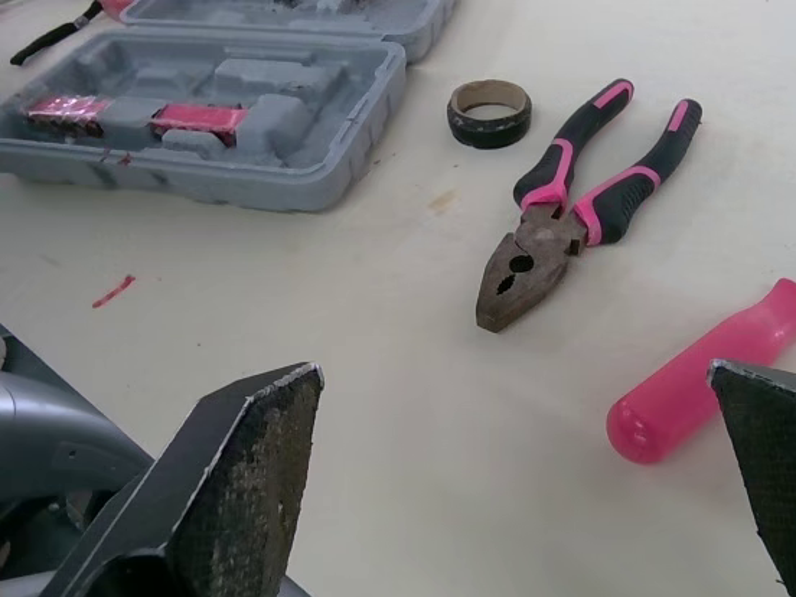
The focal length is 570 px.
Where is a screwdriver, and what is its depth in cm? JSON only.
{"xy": [671, 404], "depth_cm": 16.6}
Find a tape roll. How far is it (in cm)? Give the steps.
Pixel: (495, 133)
Edges: (447, 114), (531, 114)
Size in the image = 531 - 447 = 84 px
True size ≈ 4.1 cm
Distance = focal length · true size / size in the image = 570 · 4.1 / 84 = 27.8 cm
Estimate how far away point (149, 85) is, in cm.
31.9
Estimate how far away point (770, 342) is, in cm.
17.7
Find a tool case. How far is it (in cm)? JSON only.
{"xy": [257, 104], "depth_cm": 27.9}
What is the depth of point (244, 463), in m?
0.07
